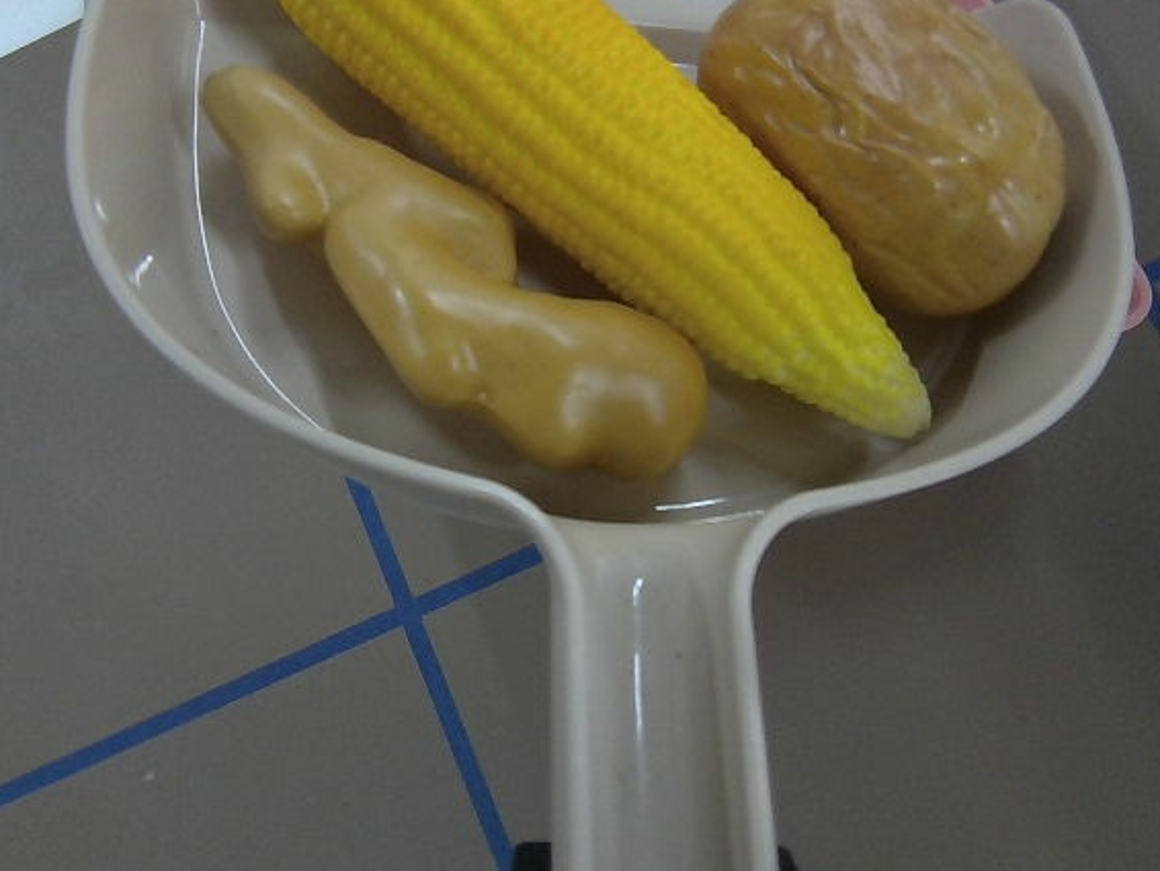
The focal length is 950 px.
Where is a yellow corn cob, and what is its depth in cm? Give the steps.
Pixel: (585, 156)
Edges: (531, 221), (669, 61)
Size in the image = √((669 − 531)² + (221 − 61)²) = 211 px
Real size ≈ 4.1 cm
Depth = focal length × real size / size in the image = 950 × 4.1 / 211 = 18.5 cm
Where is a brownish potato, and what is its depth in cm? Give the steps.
Pixel: (882, 134)
Edges: (809, 199), (999, 43)
Size in the image = √((999 − 809)² + (199 − 43)²) = 246 px
Real size ≈ 5.1 cm
Depth = focal length × real size / size in the image = 950 × 5.1 / 246 = 19.7 cm
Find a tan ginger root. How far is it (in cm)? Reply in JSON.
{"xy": [464, 318], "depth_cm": 17.2}
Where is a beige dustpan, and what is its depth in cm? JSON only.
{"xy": [656, 667], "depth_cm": 13.5}
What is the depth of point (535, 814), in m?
0.453
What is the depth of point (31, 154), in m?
0.541
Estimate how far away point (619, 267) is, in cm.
18.5
